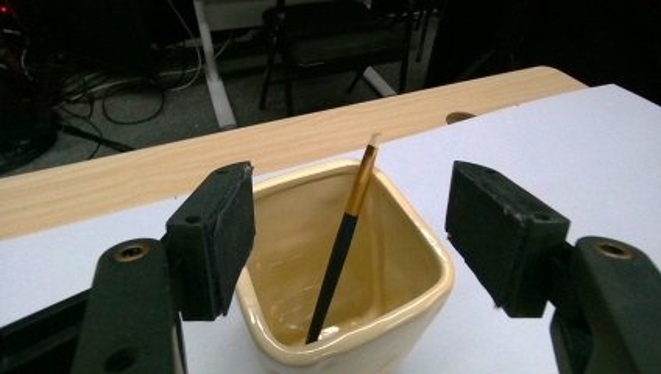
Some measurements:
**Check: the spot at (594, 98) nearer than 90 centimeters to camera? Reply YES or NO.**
YES

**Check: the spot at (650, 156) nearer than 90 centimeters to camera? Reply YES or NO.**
YES

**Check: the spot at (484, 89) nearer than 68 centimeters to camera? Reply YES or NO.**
YES

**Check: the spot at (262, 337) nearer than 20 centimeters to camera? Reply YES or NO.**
YES

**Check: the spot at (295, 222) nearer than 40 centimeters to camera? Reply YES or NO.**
YES

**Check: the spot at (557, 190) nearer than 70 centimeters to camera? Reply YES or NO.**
YES

